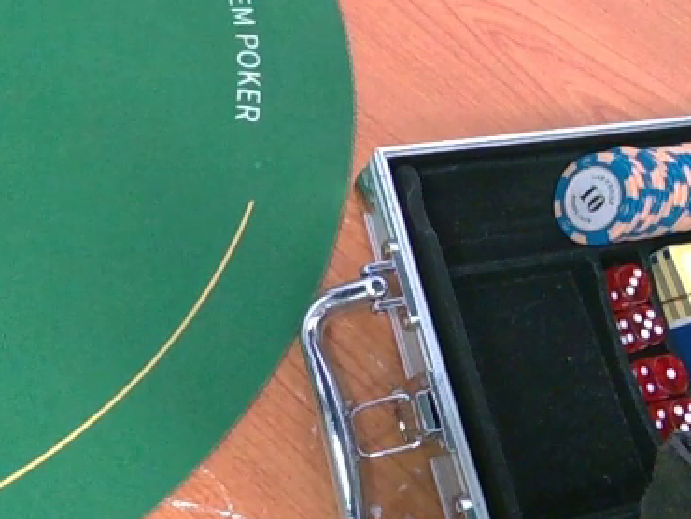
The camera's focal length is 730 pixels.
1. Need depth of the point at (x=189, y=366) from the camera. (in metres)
0.272 metres
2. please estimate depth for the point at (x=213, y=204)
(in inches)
11.7 inches
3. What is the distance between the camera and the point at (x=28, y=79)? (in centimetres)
29.3 centimetres
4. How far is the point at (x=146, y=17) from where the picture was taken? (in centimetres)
32.0 centimetres
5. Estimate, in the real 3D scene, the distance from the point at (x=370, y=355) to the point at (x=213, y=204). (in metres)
0.088 metres
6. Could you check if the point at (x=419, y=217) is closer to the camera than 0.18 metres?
No
